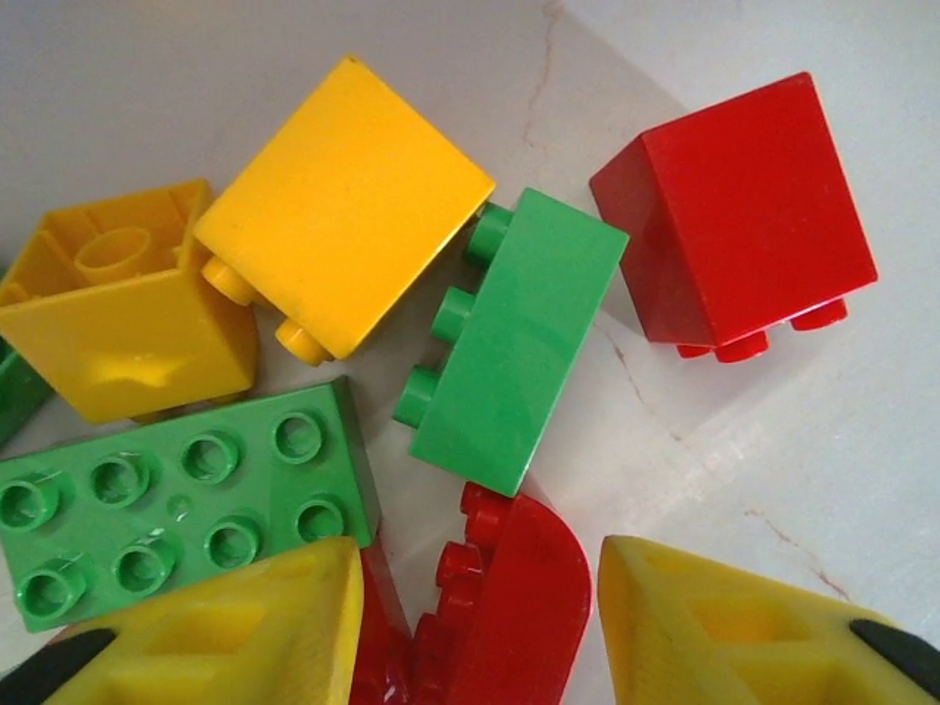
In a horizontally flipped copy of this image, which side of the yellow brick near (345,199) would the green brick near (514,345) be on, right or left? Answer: Left.
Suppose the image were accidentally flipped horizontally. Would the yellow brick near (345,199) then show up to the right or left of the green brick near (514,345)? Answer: Right.
